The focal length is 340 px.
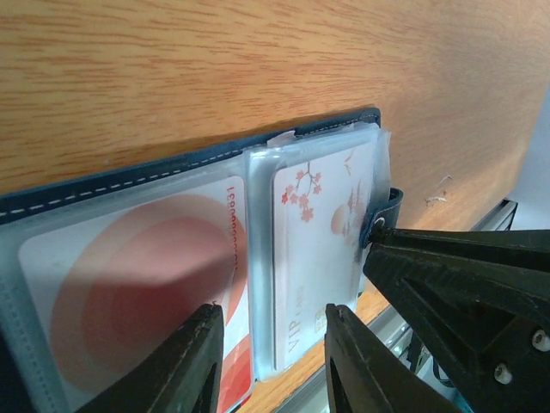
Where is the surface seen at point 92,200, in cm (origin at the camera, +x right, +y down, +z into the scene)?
(-3.7, -0.1, 6.9)

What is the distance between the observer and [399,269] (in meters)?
0.139

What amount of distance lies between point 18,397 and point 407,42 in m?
0.184

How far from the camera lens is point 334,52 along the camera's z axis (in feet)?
0.396

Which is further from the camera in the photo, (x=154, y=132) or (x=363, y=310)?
(x=363, y=310)

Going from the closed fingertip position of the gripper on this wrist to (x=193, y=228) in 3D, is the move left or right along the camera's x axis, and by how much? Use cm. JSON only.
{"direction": "left", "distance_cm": 2.1}

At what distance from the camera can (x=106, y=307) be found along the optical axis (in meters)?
0.074

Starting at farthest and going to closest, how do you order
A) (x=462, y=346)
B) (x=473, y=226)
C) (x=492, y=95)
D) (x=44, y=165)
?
(x=473, y=226)
(x=492, y=95)
(x=462, y=346)
(x=44, y=165)

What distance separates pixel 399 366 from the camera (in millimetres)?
61

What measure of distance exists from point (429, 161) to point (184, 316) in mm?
191

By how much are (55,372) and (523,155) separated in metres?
0.603

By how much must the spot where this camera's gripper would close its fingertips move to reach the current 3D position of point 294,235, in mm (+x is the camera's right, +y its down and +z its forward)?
(7, -23, 18)

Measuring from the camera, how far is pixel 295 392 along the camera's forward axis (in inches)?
7.14

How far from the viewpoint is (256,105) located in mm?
102

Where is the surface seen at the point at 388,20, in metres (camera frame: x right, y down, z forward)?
(0.048, -0.076, 0.139)

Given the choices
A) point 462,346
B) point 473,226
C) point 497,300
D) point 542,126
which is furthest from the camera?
point 542,126

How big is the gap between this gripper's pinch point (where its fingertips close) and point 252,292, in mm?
18

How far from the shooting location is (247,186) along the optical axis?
0.319 ft

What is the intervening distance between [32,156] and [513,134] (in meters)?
0.477

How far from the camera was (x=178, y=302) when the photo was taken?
0.088 m

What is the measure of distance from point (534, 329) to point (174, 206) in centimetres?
13.1

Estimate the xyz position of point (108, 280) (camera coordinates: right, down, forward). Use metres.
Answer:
(-0.035, 0.017, 0.073)

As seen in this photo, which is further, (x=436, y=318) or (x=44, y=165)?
(x=436, y=318)

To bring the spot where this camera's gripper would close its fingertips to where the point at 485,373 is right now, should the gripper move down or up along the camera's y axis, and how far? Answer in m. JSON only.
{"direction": "down", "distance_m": 0.033}

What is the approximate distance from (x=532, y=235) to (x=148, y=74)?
0.158 m

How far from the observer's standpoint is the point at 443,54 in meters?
0.188

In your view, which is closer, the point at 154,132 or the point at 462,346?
the point at 154,132
